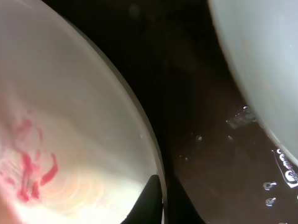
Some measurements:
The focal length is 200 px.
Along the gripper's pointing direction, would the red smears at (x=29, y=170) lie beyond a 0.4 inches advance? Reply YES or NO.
YES.
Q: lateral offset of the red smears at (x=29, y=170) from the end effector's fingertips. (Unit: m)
0.083 metres to the left.
